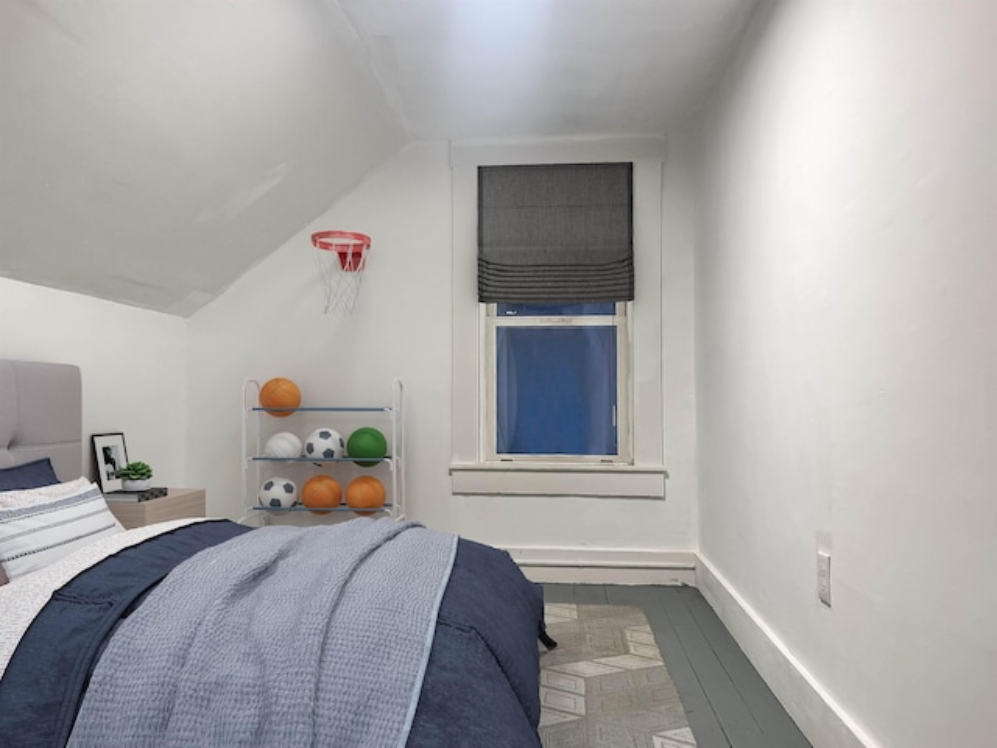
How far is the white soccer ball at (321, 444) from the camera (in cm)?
383.8
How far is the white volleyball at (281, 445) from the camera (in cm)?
388.9
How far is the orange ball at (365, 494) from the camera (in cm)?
382.4
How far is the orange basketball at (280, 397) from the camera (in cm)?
393.0
